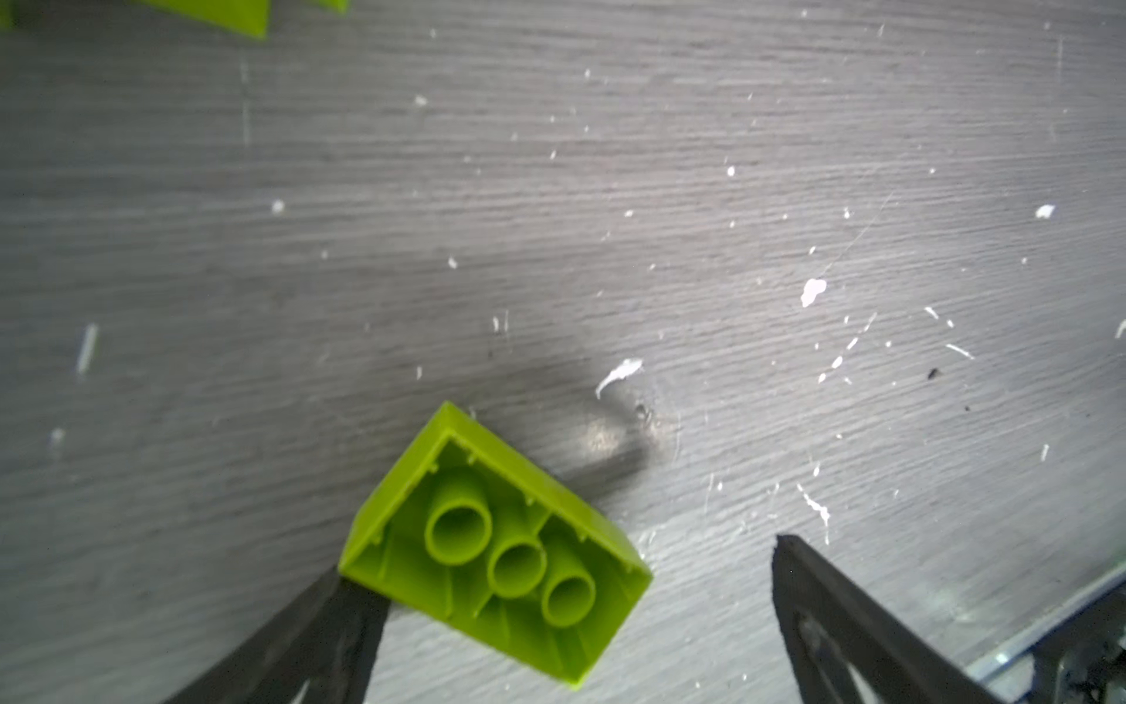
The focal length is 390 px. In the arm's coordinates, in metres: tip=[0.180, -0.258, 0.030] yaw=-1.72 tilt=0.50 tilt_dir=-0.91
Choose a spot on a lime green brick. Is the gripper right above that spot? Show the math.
Lime green brick: at (457, 524)
Going straight down, the gripper lands at: (574, 560)
Gap right in the picture ≈ -0.026 m
Gap up in the picture ≈ 0.014 m
Picture right, in the arm's axes = (cos(yaw), sin(yaw)) = (cos(-1.72), sin(-1.72)) = (-0.149, -0.989)
Picture up, in the arm's axes = (-sin(yaw), cos(yaw)) = (0.989, -0.149)
Move = gap right × picture right + gap up × picture up = -0.026 × (-0.149, -0.989) + 0.014 × (0.989, -0.149) = (0.018, 0.024) m
New position = tip + move = (0.180, -0.258) + (0.018, 0.024) = (0.198, -0.234) m
Distance to move = √(0.018² + 0.024²) = 0.030 m
Lined up (within 0.02 m)? 0.030 ≥ 0.02, so no
